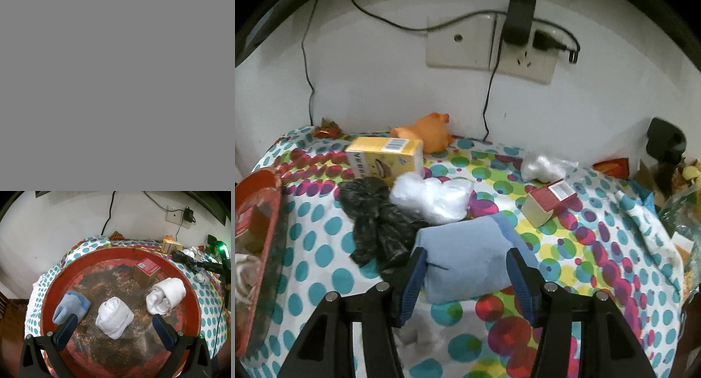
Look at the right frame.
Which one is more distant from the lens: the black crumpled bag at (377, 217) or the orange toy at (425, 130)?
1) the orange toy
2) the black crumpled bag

1) the orange toy

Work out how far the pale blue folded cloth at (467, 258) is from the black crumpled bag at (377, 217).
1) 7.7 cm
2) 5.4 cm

1) 7.7 cm

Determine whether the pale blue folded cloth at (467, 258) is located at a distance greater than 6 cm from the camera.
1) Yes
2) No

1) Yes

